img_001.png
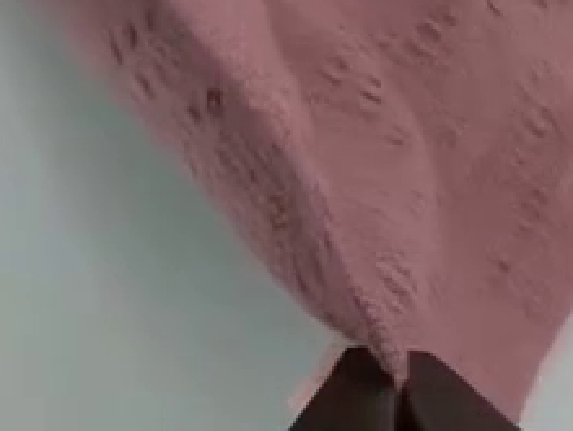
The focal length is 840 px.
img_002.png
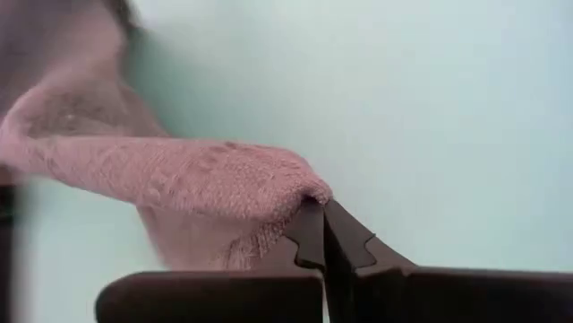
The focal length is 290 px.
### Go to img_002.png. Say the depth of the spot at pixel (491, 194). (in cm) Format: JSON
{"result_cm": 26.3}

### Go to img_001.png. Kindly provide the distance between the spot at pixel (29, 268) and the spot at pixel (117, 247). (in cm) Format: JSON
{"result_cm": 2.7}

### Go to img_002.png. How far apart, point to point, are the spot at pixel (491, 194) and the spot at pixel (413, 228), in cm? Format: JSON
{"result_cm": 7.6}

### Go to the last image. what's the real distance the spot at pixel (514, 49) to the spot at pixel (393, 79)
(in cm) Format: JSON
{"result_cm": 12.9}

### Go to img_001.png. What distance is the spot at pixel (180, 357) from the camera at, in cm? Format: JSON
{"result_cm": 26.0}

